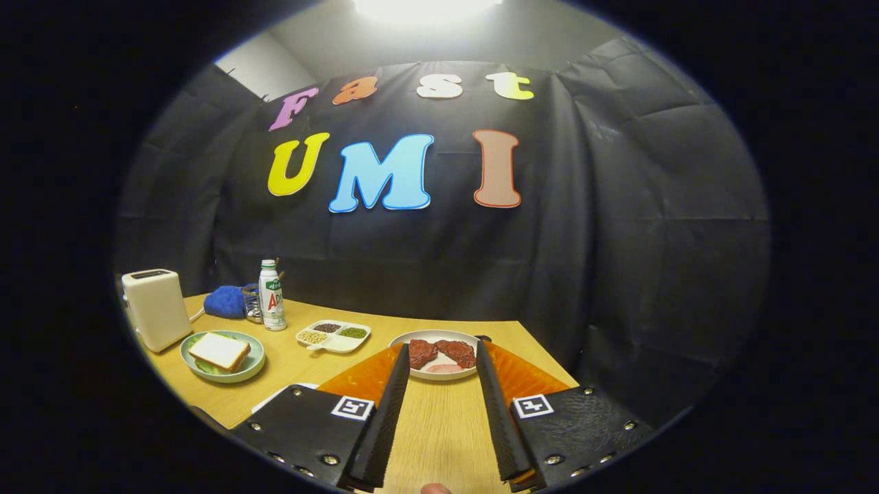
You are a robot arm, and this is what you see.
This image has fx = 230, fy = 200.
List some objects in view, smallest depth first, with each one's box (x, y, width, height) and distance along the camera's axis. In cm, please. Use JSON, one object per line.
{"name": "red meat slice", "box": [409, 340, 28, 30], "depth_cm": 39.0}
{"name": "red meat slice", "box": [435, 340, 41, 28], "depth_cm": 39.0}
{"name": "white plate", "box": [296, 320, 75, 33], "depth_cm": 40.5}
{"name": "white bottle", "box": [259, 259, 27, 72], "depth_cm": 41.3}
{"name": "white plate", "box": [389, 330, 90, 51], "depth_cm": 48.0}
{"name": "colorful foam letter", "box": [473, 130, 48, 78], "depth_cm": 64.4}
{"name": "colorful foam letter", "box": [329, 134, 105, 79], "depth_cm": 65.1}
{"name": "colorful foam letter", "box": [268, 132, 62, 64], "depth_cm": 69.4}

